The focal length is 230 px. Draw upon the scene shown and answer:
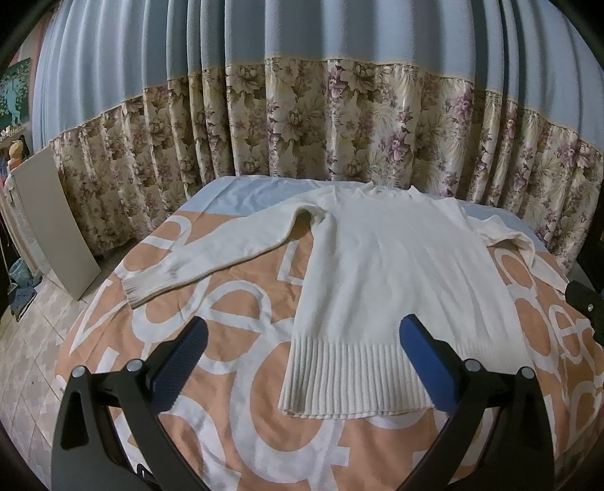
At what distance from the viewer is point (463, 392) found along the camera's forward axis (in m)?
0.051

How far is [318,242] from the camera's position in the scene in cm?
38.9

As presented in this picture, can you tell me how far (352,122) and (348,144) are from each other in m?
0.081

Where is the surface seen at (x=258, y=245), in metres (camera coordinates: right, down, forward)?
(-0.077, -0.004, 0.401)

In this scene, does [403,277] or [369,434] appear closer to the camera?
[369,434]

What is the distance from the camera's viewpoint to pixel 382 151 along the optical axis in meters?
0.750

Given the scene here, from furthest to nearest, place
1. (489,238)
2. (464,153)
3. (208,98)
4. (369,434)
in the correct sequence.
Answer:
(208,98), (464,153), (489,238), (369,434)

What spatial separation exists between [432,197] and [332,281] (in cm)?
46.5

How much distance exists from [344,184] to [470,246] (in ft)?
1.216

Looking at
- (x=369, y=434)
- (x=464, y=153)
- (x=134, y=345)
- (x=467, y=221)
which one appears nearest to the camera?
(x=369, y=434)

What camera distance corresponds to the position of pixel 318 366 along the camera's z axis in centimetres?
22.1

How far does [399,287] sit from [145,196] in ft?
4.215

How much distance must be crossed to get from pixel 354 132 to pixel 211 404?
0.842 metres

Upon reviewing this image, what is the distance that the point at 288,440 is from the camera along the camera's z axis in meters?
0.162

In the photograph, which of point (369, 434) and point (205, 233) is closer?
point (369, 434)

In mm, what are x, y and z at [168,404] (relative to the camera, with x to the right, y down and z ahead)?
(-50, 58, 61)

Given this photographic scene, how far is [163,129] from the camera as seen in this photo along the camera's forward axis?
2.584 feet

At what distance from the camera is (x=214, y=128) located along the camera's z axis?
750 millimetres

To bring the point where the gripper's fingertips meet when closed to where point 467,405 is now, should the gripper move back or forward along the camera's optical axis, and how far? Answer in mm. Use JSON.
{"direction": "back", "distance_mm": 87}

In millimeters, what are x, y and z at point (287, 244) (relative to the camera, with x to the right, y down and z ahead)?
(-27, -5, 407)

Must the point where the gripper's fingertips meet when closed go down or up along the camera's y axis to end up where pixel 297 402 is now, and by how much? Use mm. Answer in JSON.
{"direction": "down", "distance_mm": 113}

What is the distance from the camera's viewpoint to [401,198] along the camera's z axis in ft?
1.814

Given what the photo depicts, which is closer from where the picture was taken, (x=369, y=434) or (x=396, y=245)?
(x=369, y=434)

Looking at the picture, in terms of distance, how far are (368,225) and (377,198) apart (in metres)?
0.136

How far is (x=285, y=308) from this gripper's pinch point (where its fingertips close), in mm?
173

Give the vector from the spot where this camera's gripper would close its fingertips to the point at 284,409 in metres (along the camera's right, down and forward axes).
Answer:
(-0.017, 0.118, 0.049)

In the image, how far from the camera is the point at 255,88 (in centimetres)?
70.9
